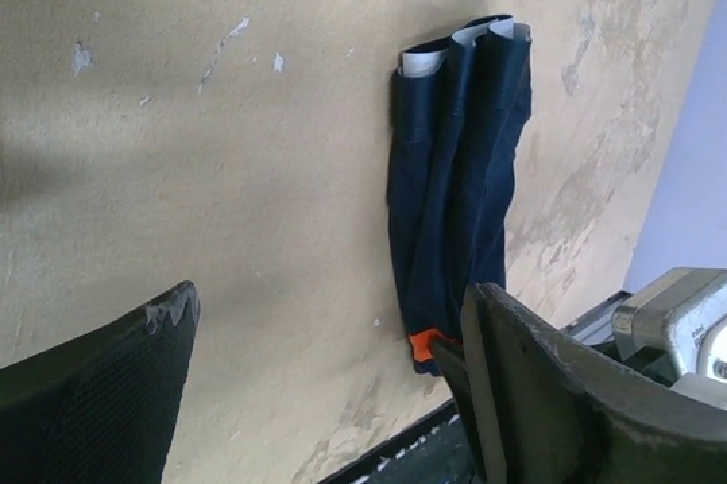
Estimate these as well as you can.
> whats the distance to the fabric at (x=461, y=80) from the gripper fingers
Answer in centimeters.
Roughly 14.8 centimetres
